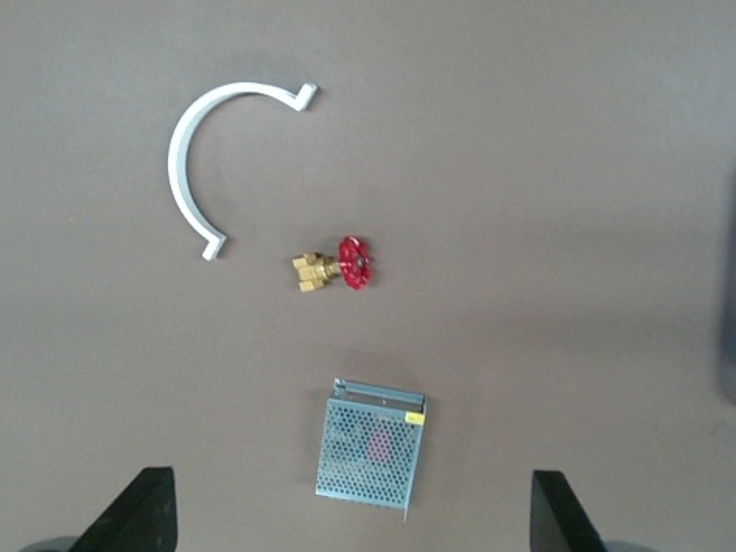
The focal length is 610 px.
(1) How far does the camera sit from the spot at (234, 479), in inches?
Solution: 26.7
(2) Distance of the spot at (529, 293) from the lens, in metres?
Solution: 0.604
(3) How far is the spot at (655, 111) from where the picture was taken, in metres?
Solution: 0.556
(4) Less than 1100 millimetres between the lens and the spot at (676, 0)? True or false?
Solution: True
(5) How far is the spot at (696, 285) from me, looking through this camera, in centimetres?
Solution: 58.6
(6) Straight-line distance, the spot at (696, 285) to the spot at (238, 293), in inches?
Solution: 18.2
